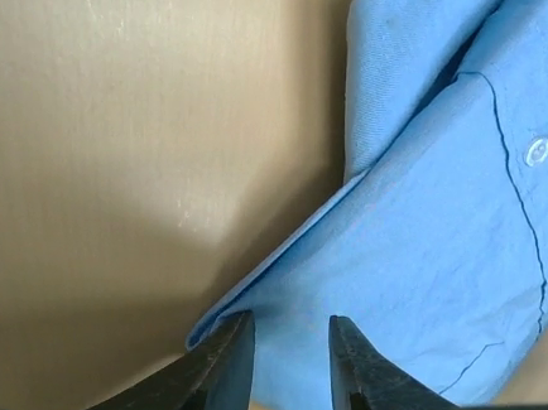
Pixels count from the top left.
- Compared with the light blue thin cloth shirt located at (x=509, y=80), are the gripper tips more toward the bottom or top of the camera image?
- Bottom
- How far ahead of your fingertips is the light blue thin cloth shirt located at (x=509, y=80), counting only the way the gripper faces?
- 69 millimeters
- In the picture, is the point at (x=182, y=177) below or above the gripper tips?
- Above
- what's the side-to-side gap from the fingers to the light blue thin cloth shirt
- Right 72 millimeters
